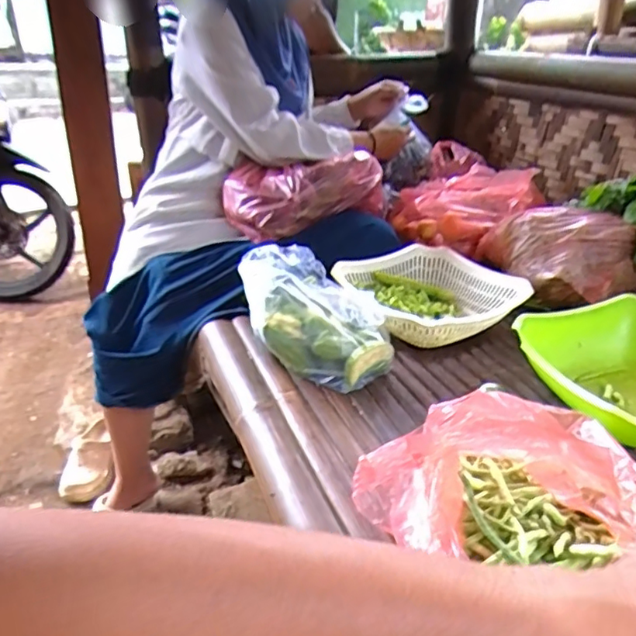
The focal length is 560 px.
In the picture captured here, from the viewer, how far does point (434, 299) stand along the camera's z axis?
3.453 feet

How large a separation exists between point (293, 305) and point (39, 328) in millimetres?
1523

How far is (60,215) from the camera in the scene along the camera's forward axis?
2.206 meters

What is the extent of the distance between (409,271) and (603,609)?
3.120 ft

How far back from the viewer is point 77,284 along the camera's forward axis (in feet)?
7.565

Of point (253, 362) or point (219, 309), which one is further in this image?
point (219, 309)

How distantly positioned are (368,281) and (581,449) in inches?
21.59

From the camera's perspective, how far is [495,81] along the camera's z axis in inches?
59.73

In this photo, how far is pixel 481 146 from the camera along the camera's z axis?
1.648 metres

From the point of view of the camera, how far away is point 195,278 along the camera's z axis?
1090 mm

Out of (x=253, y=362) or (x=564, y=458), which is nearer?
(x=564, y=458)

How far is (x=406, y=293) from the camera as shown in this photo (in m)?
1.027

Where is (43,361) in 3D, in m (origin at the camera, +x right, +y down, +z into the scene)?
(-0.929, 0.146, 1.902)

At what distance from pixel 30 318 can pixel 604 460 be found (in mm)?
2046

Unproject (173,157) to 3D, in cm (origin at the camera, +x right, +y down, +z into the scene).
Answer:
(-31.8, -35.4, 123.4)

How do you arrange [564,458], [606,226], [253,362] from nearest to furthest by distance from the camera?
[564,458], [253,362], [606,226]

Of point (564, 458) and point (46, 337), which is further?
point (46, 337)

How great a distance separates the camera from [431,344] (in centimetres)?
91.3

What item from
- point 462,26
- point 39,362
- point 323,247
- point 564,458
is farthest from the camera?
point 39,362

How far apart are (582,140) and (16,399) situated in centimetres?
172.8

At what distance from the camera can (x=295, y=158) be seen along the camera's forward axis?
1.194m

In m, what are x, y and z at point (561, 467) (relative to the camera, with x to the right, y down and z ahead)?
(0.263, 0.161, 0.605)

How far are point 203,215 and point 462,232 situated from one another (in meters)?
0.546
